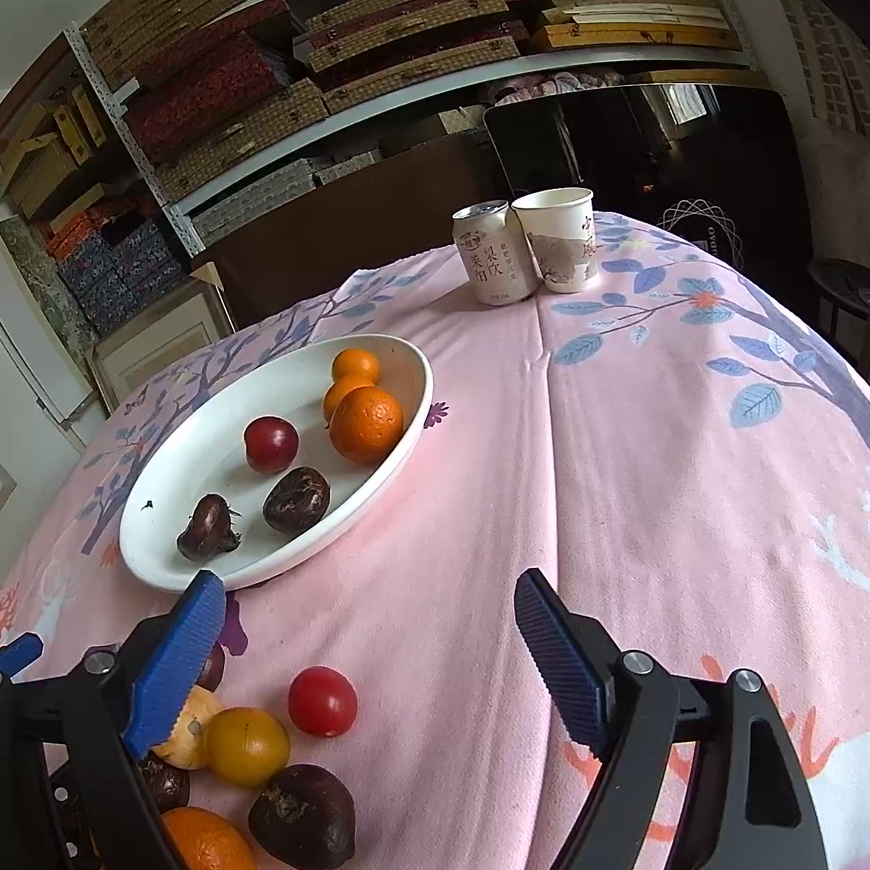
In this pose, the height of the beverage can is 0.082 metres.
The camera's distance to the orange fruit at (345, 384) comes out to 0.289 metres.
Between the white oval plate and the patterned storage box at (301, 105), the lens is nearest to the white oval plate.
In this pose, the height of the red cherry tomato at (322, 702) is 0.024 metres.
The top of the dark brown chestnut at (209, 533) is 0.048 metres above the table.
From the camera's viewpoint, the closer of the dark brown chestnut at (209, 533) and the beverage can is the dark brown chestnut.
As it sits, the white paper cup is 0.078 metres tall.
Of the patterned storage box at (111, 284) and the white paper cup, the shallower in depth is the white paper cup.
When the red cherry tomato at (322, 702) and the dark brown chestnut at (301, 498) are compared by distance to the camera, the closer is the red cherry tomato.
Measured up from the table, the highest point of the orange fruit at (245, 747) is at 0.034 metres.
